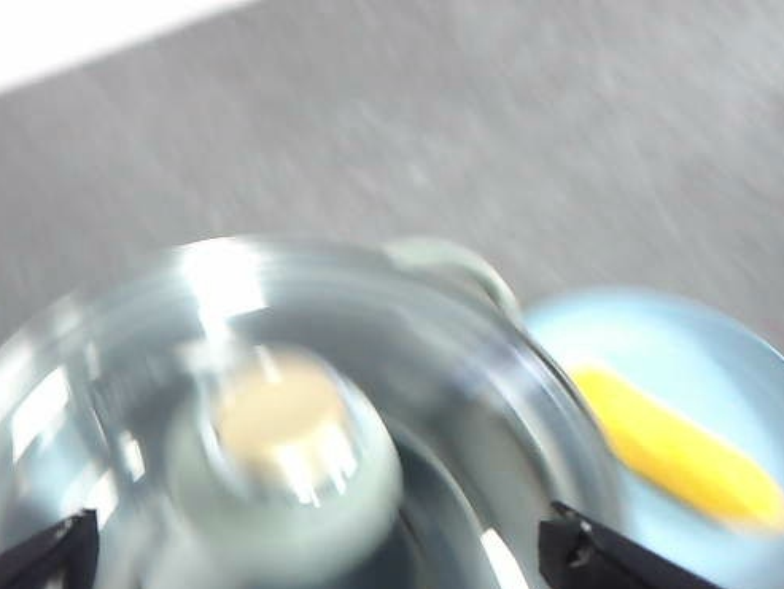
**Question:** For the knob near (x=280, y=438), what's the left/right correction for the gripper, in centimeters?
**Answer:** Approximately 1.2 centimeters to the left.

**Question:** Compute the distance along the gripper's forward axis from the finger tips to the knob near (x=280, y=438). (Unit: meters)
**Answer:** It's 0.074 meters.

